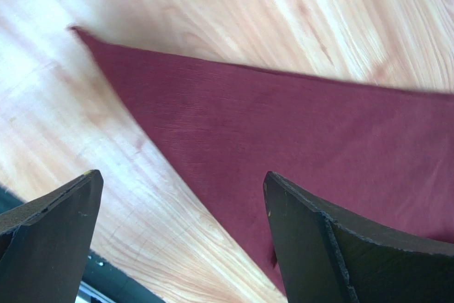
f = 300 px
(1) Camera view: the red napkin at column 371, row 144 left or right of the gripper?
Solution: Right
